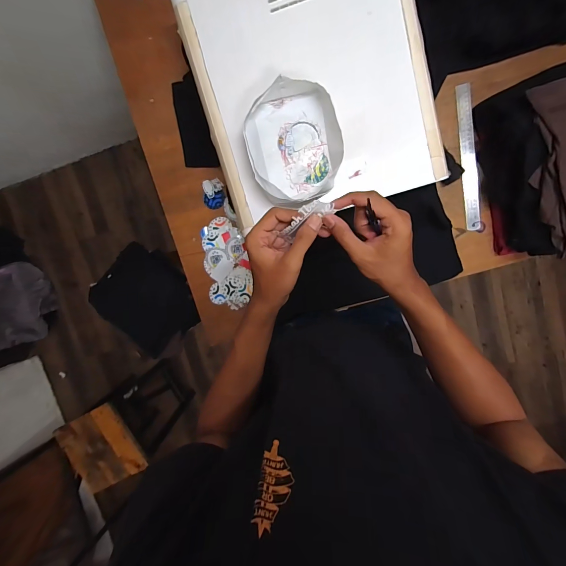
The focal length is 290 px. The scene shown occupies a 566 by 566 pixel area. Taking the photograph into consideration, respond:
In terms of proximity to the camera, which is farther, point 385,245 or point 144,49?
point 144,49

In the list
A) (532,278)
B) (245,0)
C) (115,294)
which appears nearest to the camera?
(245,0)

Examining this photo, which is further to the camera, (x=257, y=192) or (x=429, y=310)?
(x=257, y=192)

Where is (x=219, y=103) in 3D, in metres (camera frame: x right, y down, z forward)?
(-0.116, -0.328, 0.526)

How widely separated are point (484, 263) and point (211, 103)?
708 millimetres

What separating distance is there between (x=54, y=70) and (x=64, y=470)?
1.83m

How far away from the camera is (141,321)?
1.00 meters

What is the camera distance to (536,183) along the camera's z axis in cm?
56.0

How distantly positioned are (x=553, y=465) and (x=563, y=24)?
802mm

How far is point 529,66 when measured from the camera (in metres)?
0.65

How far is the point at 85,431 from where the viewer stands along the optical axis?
1.07 metres

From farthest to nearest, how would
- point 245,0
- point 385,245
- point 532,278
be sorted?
1. point 532,278
2. point 245,0
3. point 385,245

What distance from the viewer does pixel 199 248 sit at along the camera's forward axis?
736mm

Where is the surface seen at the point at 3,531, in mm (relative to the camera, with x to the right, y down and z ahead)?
(-1040, 924, 1068)

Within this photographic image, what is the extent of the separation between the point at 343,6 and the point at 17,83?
146.5 cm

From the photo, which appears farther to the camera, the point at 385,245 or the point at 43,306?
the point at 43,306

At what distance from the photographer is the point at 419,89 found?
0.51 meters

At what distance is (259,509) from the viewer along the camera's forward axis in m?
0.22

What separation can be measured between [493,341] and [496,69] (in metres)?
1.30

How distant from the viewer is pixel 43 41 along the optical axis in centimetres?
121.4

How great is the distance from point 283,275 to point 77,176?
1679 mm

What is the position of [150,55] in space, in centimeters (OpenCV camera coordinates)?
(-31.7, -54.5, 68.9)

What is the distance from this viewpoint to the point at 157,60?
68.9 cm
